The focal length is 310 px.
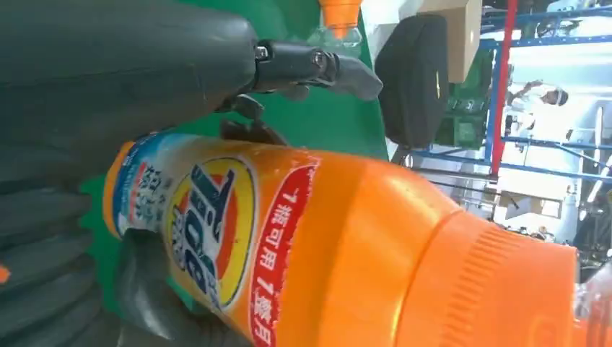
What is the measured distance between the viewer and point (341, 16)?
17.16 inches

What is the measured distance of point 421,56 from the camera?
0.579 m

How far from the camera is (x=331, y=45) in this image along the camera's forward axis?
1.557ft

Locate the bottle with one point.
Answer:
(347,246)
